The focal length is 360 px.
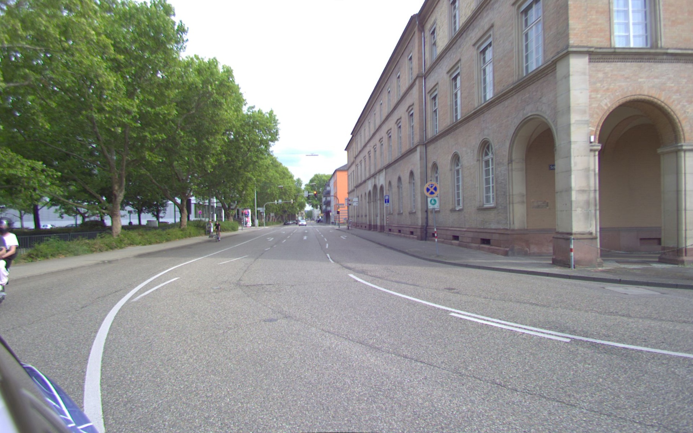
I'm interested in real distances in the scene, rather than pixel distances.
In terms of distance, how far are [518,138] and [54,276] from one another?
1614 centimetres

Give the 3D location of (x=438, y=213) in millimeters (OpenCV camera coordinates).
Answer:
(5518, -122, 20374)

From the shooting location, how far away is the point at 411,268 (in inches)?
454

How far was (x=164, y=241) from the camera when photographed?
2743cm

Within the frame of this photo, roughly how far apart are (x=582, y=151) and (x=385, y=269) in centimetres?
641

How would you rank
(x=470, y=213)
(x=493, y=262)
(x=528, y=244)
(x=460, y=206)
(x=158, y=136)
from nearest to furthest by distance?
(x=493, y=262)
(x=528, y=244)
(x=470, y=213)
(x=460, y=206)
(x=158, y=136)

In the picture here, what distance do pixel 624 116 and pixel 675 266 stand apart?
5143mm

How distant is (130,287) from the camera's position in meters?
8.97

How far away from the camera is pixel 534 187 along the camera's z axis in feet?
43.4

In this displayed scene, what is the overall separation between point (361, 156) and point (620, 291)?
131 feet

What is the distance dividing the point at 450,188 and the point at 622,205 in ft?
23.6

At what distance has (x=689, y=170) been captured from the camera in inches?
401

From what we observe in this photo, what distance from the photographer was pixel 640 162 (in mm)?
13346

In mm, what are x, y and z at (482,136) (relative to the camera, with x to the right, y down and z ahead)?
(5940, -3193, 15099)

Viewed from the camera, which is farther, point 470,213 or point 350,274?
point 470,213

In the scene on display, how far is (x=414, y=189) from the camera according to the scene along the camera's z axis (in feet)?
81.1

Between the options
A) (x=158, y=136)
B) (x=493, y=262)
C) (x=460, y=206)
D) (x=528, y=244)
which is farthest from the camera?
(x=158, y=136)

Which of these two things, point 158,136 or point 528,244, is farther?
point 158,136

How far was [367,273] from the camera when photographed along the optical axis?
34.5ft

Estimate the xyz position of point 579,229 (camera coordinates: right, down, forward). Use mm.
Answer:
(6616, 384, 9982)

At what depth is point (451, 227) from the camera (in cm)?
1863

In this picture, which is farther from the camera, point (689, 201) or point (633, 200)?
point (633, 200)

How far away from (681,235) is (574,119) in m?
4.53
